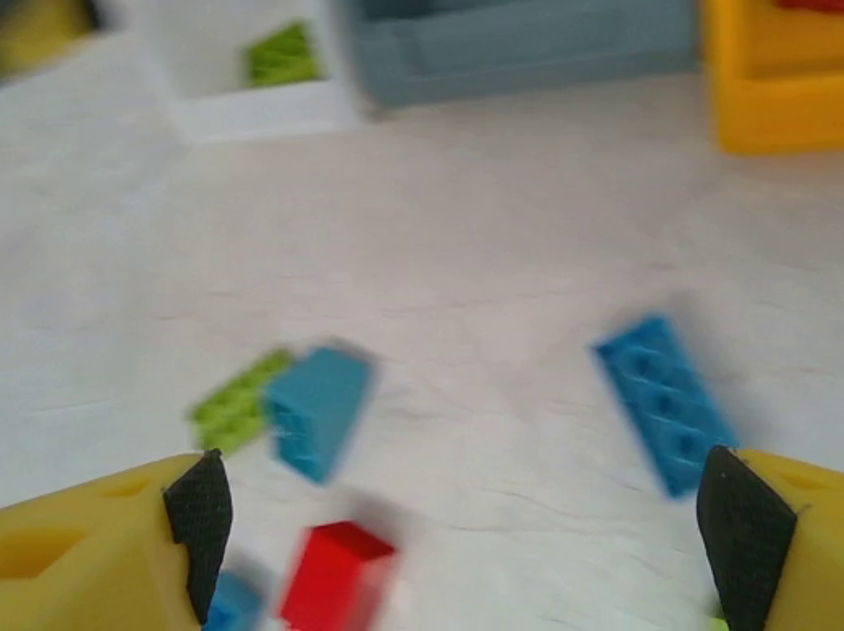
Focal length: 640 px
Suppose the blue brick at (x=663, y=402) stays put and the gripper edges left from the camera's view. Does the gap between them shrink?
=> No.
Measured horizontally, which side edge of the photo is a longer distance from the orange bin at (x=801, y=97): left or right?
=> Left.
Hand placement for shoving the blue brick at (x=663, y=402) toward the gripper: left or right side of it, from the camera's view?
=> Right.
